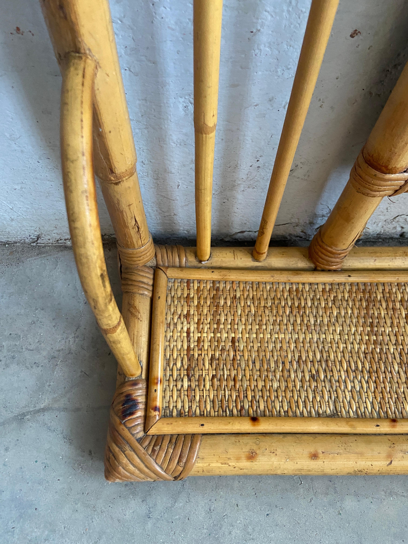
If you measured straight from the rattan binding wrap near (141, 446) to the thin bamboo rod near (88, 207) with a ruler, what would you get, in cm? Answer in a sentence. The actual distance between the rattan binding wrap near (141, 446) and the thin bamboo rod near (88, 207) is close to 20.6 cm.
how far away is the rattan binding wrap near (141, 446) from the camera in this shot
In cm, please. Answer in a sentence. The rattan binding wrap near (141, 446) has a depth from the camera of 35.9 cm.
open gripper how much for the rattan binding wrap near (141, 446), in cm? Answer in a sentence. The span of the rattan binding wrap near (141, 446) from edge to edge is 7.7 cm.
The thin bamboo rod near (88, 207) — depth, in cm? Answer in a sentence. From the viewpoint of this photo, the thin bamboo rod near (88, 207) is 24.4 cm away.
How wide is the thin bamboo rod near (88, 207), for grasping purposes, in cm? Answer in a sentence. The real-world width of the thin bamboo rod near (88, 207) is close to 1.6 cm.
